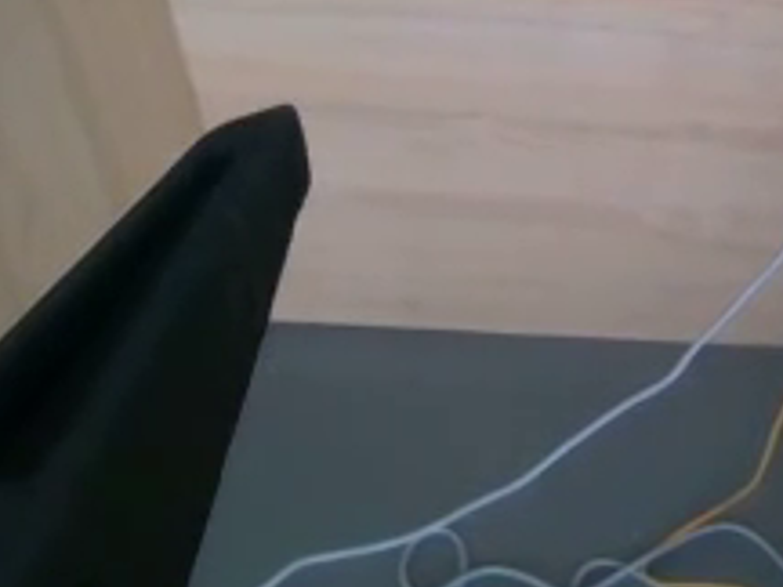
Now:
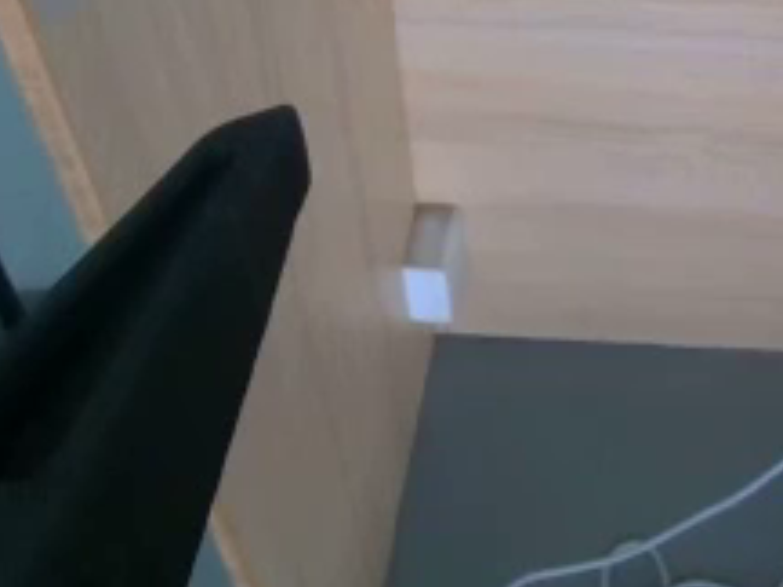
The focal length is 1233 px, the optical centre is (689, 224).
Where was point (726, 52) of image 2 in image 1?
[501, 37]
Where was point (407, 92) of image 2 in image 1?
[195, 77]
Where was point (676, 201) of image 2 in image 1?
[478, 187]
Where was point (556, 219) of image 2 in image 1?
[363, 205]
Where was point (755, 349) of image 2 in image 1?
[583, 338]
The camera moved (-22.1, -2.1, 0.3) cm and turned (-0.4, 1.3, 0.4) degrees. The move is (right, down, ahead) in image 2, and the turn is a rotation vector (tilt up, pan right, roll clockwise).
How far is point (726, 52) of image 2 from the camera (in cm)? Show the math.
Match in image 1: (501, 37)
Lens distortion: small
Corrected for the turn = (501, 37) rotated by (0.4, -1.3, -0.4) degrees = (471, 29)
Parallax in x = 471 - 726 = -255 px
Pixels from centre = 471 - 689 = -218 px
Depth = (focal length * move right - pixels from centre * move ahead) / parallax = (1233 * (-22.1) - (-218) * 0.3) / (-255) = (-27249.3 - (-65.4)) / (-255) = -27183.9 / (-255) = 106.6 cm
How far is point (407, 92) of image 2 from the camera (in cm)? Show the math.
Match in image 1: (195, 77)
Lens distortion: small
Corrected for the turn = (195, 77) rotated by (0.4, -1.3, -0.4) degrees = (161, 70)
Parallax in x = 161 - 407 = -246 px
Pixels from centre = 161 - 689 = -528 px
Depth = (focal length * move right - pixels from centre * move ahead) / parallax = (1233 * (-22.1) - (-528) * 0.3) / (-246) = (-27249.3 - (-158.4)) / (-246) = -27090.9 / (-246) = 110.1 cm
